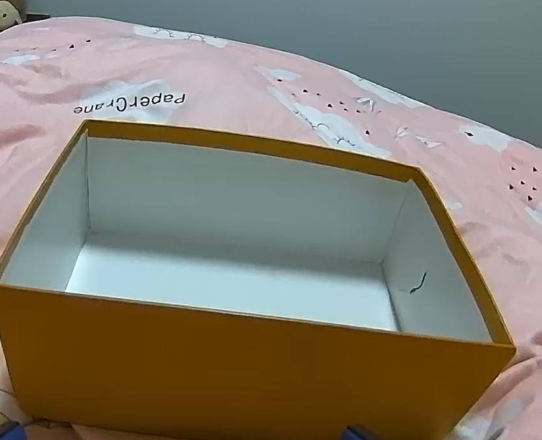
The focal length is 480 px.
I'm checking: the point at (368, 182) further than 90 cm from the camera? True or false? False
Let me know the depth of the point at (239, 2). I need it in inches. 80.0 in
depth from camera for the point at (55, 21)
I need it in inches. 48.1 in
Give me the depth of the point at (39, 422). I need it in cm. 27.3 cm
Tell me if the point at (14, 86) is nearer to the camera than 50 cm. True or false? False
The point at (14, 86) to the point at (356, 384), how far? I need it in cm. 69.5 cm
